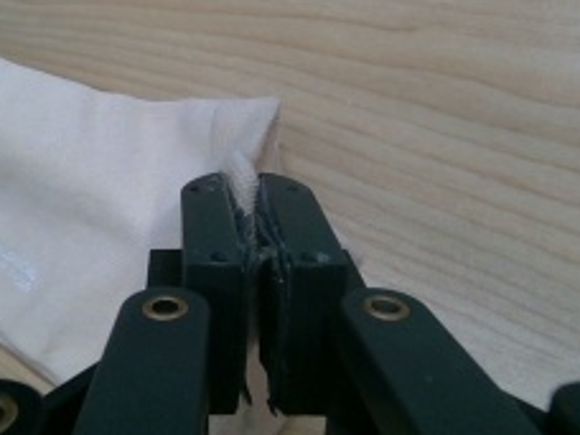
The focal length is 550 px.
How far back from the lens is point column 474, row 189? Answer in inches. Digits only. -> 5.9
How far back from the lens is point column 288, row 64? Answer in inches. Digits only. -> 7.2
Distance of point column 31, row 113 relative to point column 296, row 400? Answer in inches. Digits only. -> 4.6
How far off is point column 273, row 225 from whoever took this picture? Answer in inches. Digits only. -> 3.6
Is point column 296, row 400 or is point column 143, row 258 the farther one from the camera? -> point column 143, row 258
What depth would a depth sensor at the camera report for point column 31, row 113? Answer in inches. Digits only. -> 5.9
